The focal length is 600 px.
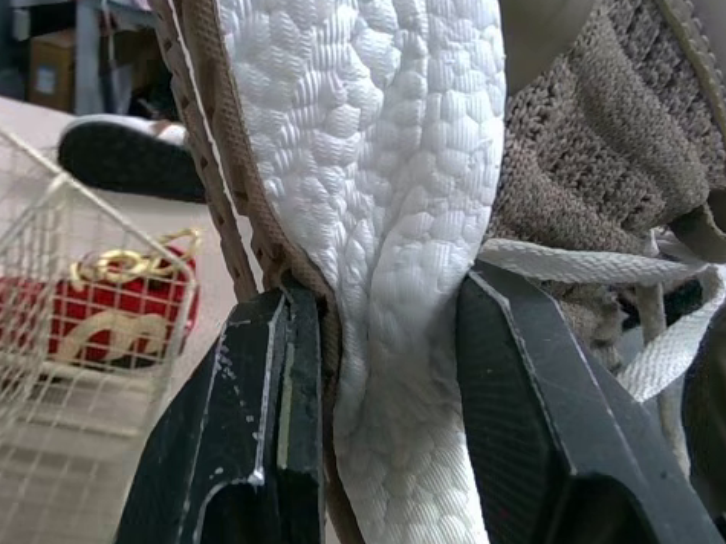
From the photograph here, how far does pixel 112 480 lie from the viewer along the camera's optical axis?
0.937 feet

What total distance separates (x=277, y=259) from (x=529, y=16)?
56mm

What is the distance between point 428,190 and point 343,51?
22 mm

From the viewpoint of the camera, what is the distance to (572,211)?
0.103 meters

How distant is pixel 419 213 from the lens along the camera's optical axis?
84 mm

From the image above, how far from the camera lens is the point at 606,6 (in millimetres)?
99

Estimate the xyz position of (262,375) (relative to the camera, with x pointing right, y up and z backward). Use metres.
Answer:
(-0.011, -0.011, -0.067)

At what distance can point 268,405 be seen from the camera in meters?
0.065

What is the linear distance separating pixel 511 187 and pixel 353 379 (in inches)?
1.57

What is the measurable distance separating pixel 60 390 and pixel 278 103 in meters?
0.286

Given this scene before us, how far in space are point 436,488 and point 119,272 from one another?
289mm

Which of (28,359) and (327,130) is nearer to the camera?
(327,130)

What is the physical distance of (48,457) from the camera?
27.6cm

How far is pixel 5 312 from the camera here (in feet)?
0.928

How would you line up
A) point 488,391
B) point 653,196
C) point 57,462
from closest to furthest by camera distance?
1. point 488,391
2. point 653,196
3. point 57,462

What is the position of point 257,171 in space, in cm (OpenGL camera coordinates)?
(-1.5, 1.4, -8.2)

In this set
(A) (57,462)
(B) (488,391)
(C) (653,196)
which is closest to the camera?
(B) (488,391)

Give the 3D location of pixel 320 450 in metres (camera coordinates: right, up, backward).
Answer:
(-0.005, -0.019, -0.063)

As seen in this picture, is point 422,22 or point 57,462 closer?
point 422,22

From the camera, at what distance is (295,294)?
0.084 meters

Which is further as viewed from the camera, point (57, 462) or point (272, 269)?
point (57, 462)

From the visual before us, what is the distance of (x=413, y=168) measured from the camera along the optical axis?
3.32 inches

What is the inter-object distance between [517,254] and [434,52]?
0.034m
